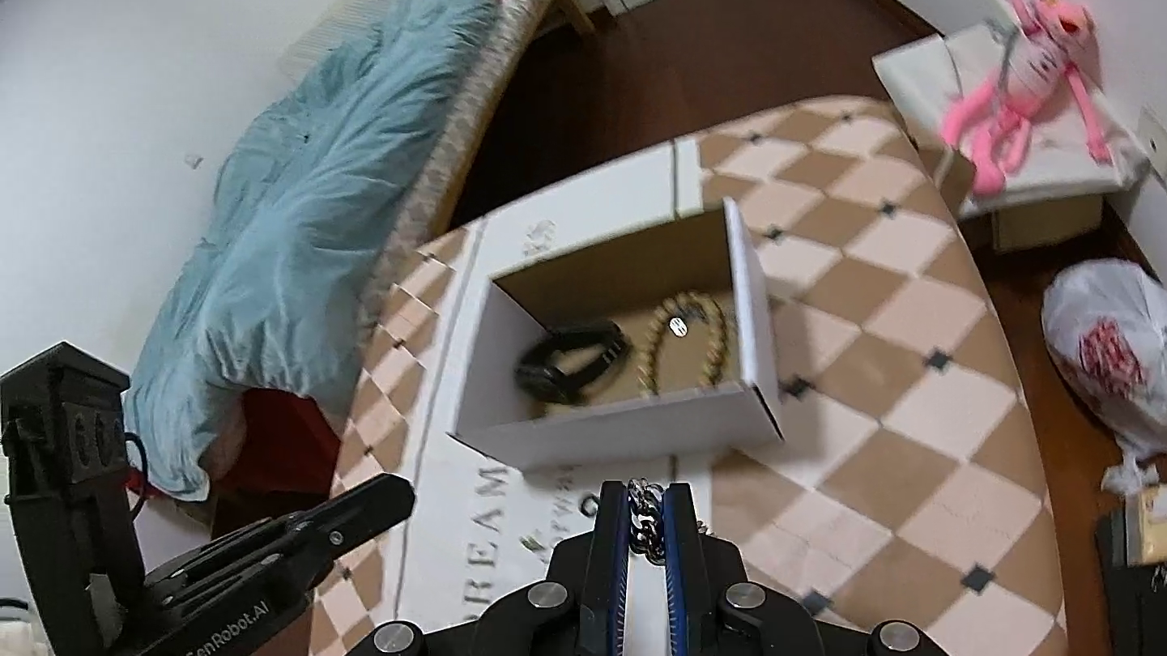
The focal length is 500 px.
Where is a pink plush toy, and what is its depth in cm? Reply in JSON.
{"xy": [1014, 94], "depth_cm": 52.3}
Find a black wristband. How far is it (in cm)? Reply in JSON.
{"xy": [537, 376], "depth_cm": 32.2}
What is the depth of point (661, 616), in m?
0.244
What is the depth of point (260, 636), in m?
0.092
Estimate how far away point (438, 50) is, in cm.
81.4
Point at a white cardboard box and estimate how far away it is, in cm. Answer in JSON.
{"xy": [623, 277], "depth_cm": 32.7}
